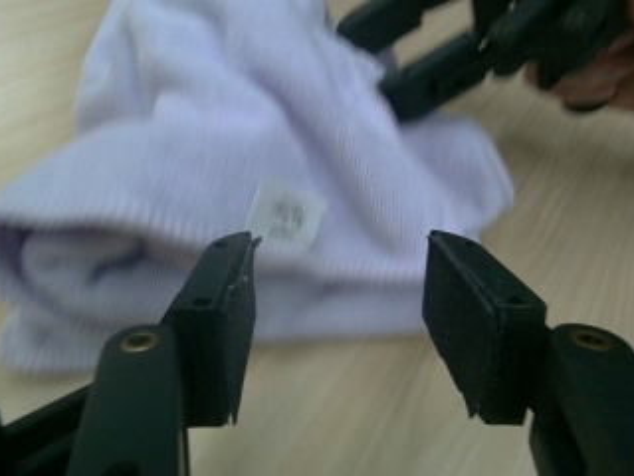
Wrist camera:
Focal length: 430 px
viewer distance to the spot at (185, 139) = 6 inches
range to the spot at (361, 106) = 7 inches
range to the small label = 6 inches
